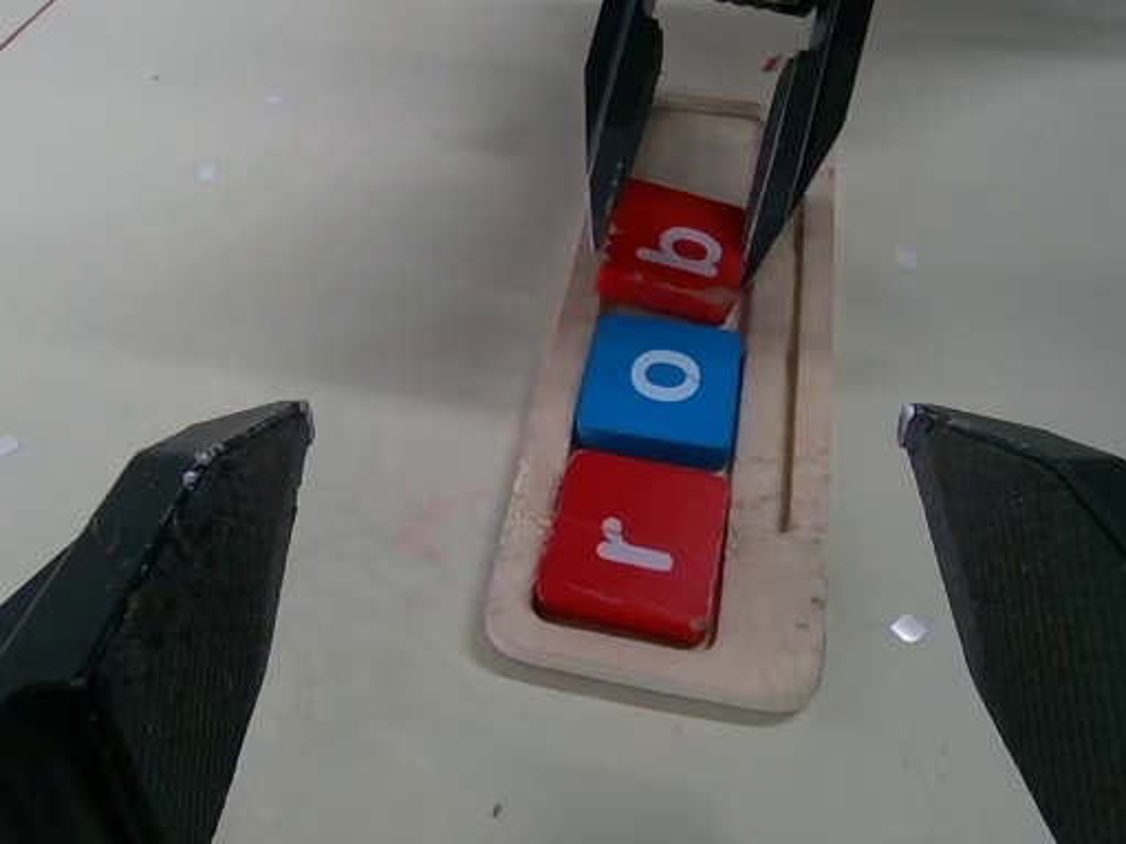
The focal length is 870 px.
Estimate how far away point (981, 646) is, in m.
0.09
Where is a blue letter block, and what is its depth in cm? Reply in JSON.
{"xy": [657, 399], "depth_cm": 17.7}
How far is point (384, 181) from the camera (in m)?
0.23
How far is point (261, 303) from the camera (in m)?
0.21
